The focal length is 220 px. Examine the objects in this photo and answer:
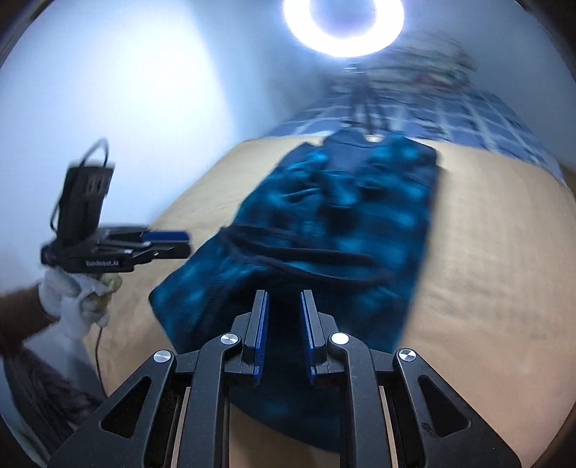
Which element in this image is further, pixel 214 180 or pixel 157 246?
pixel 214 180

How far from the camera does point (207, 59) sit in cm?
48.3

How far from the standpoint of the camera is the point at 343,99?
0.815 meters

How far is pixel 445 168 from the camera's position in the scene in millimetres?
313

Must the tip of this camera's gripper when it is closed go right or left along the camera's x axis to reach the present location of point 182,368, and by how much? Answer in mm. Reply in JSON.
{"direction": "left", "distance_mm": 36}

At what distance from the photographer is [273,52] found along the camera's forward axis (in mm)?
649

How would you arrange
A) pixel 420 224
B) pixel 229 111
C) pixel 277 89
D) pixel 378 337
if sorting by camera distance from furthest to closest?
1. pixel 277 89
2. pixel 229 111
3. pixel 420 224
4. pixel 378 337

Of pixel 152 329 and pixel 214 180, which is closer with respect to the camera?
pixel 152 329

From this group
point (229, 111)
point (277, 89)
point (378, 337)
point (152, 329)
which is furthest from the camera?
point (277, 89)

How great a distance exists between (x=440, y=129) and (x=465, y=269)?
1.586ft

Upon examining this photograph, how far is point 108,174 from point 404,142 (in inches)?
17.01

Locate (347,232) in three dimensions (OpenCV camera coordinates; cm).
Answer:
(7.9, -0.8, 25.4)

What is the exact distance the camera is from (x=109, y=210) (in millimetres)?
425

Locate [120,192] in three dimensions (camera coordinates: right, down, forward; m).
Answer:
(-0.408, -0.118, 0.438)

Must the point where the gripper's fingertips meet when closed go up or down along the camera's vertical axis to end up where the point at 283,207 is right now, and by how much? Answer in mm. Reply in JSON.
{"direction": "up", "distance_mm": 80}

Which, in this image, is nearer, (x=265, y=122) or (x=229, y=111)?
(x=229, y=111)

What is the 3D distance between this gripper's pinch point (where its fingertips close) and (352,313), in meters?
0.078

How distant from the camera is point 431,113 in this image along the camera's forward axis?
20.49 inches

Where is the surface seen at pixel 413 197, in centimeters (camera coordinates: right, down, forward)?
(17.1, -5.5, 24.5)

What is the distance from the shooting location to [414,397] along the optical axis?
4.4 cm

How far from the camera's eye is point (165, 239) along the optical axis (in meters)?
0.220

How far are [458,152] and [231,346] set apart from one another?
521 millimetres

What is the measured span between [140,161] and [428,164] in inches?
24.93

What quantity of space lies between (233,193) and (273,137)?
302 mm

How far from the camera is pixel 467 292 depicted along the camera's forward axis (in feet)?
0.573

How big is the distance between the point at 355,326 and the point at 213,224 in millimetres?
332

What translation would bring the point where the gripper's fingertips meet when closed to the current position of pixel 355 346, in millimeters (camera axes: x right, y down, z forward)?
(26, 3, -59)
